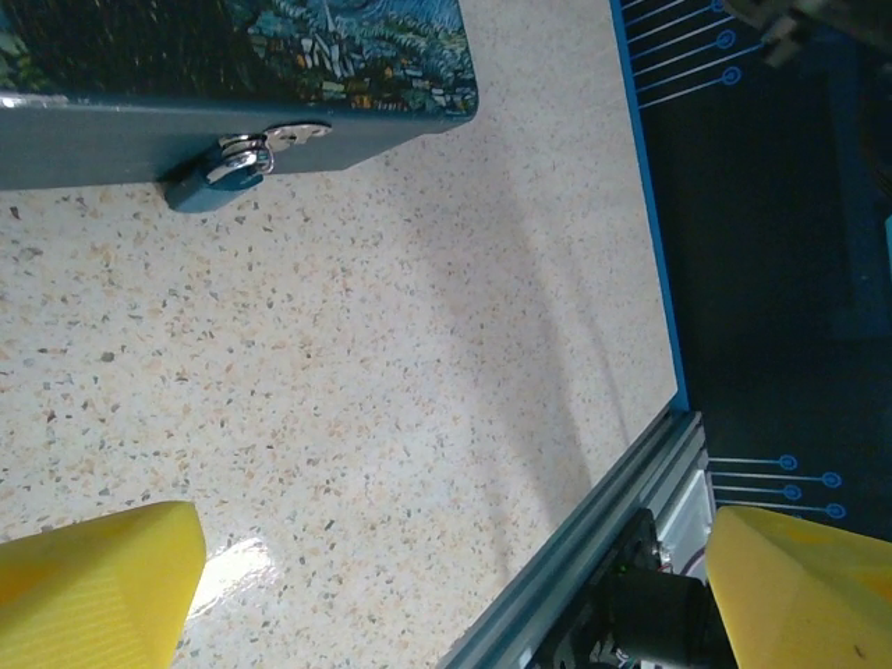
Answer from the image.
Aiming the tool tip at the blue swirl-painted tin box @ (121, 89) without moving forward requires 7 cm left and 7 cm up.
The arm's lateral step to align the jaws with the padlock @ (237, 163) is 7 cm left.
Measured in the wrist cam image, the padlock @ (237, 163)'s vertical distance from the end effector's aim line is 4 cm up.
Looking down the gripper's axis, the fingertips are behind the blue swirl-painted tin box @ (121, 89) by 5 cm.
